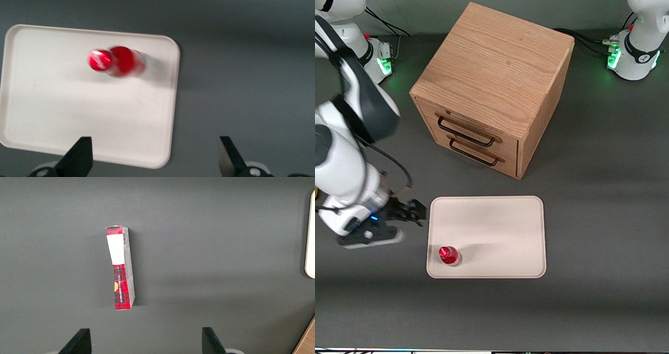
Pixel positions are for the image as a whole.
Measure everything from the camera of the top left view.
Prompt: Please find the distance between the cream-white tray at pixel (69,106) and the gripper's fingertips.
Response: The cream-white tray at pixel (69,106) lies roughly 0.359 meters from the fingertips.

